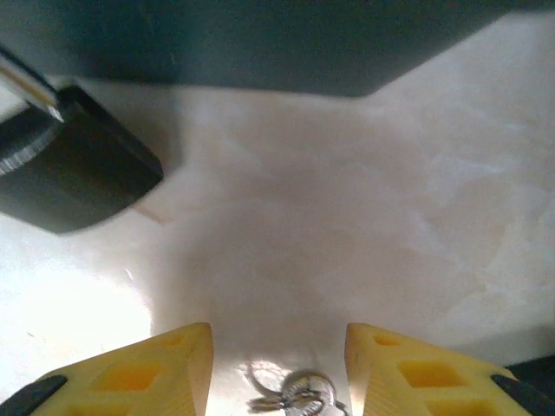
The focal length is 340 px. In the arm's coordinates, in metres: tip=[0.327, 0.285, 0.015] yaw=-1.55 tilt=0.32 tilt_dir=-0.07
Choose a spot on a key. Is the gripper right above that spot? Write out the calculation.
Key: pixel (290, 397)
Spot straight below the gripper: (279, 331)
Gap right in the image ≈ 0.004 m
Gap up in the image ≈ -0.022 m
Image right, in the arm's axes = (cos(yaw), sin(yaw)) = (cos(-1.55), sin(-1.55)) = (0.021, -1.000)
Image up, in the arm's axes = (-sin(yaw), cos(yaw)) = (1.000, 0.021)
Move = gap right · image right + gap up · image up = 0.004 · (0.021, -1.000) + (-0.022) · (1.000, 0.021) = (-0.022, -0.004) m
Target = tip + move = (0.327, 0.285) + (-0.022, -0.004) = (0.305, 0.281) m
Length of the move = √((-0.022)² + (-0.004)²) = 0.022 m
Lined up (within 0.02 m)? 0.022 ≥ 0.02, so no
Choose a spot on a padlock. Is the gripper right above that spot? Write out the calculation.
Padlock: pixel (74, 173)
Spot straight below the gripper: (279, 331)
Gap right in the image ≈ -0.041 m
Gap up in the image ≈ 0.046 m
Image right, in the arm's axes = (cos(yaw), sin(yaw)) = (cos(-1.55), sin(-1.55)) = (0.021, -1.000)
Image up, in the arm's axes = (-sin(yaw), cos(yaw)) = (1.000, 0.021)
Move = gap right · image right + gap up · image up = -0.041 · (0.021, -1.000) + 0.046 · (1.000, 0.021) = (0.045, 0.042) m
Target = tip + move = (0.327, 0.285) + (0.045, 0.042) = (0.372, 0.327) m
Length of the move = √(0.045² + 0.042²) = 0.062 m
Lined up (within 0.02 m)? 0.062 ≥ 0.02, so no
